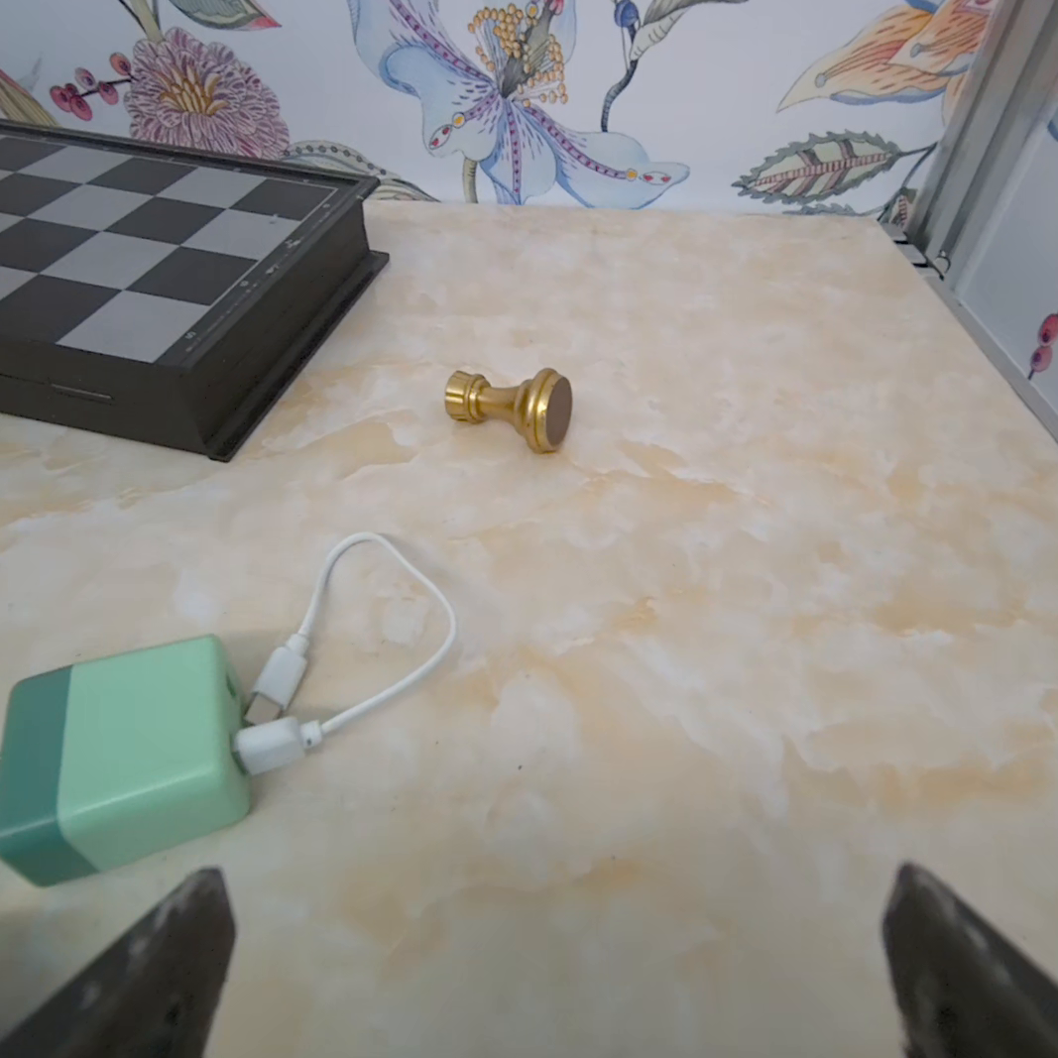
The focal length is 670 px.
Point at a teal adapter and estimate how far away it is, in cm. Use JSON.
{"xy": [126, 762], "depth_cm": 14.9}
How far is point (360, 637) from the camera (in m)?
0.204
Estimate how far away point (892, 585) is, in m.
0.230
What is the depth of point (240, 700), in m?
0.182
